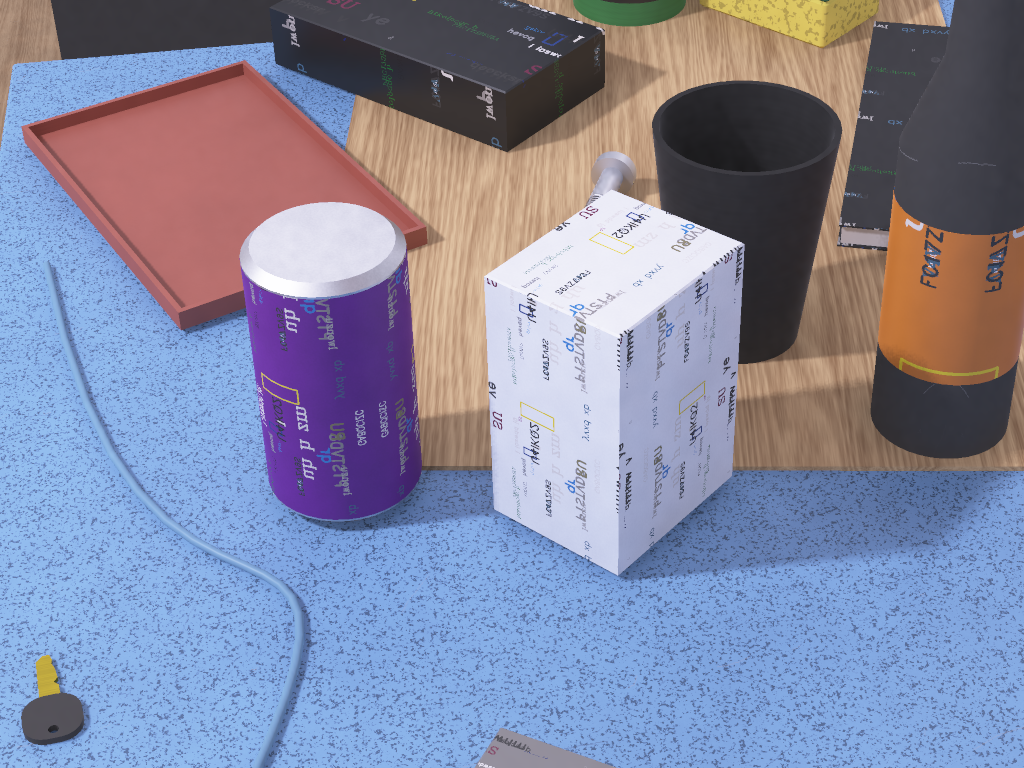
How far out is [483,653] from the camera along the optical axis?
2.520 ft

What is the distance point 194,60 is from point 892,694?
2.024 feet

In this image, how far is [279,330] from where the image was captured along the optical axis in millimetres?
768

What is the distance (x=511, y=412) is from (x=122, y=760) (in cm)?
20.2

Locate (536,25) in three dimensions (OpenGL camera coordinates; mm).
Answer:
(14, 201, -1102)

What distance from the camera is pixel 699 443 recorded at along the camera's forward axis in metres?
0.808

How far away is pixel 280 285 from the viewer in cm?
75.7

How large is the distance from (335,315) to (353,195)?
0.917 feet

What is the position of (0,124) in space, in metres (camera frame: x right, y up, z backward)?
(-0.729, 0.370, -2.806)

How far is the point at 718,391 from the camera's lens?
803mm

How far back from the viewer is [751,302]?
2.895 feet

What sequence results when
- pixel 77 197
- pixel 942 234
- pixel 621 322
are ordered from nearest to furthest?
pixel 621 322 → pixel 942 234 → pixel 77 197

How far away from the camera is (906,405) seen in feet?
2.765

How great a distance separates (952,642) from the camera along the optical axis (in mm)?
766

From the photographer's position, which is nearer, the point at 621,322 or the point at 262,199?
the point at 621,322

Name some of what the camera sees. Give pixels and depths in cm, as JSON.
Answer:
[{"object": "key", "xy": [51, 709], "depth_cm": 74.6}, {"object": "tray", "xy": [200, 180], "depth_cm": 104.5}]

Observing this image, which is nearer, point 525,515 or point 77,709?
point 77,709
